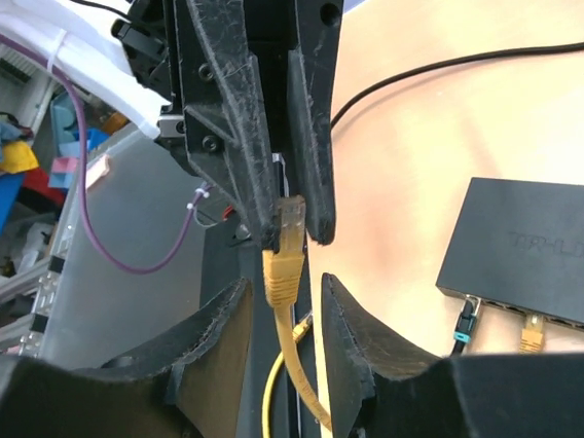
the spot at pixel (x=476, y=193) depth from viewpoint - 329 millimeters
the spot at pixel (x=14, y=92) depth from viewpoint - 2643 millimeters
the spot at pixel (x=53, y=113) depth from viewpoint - 2241 millimeters
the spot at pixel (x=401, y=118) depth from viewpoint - 449 millimeters
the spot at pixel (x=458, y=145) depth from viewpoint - 390 millimeters
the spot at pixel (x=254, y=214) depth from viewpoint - 132 millimeters
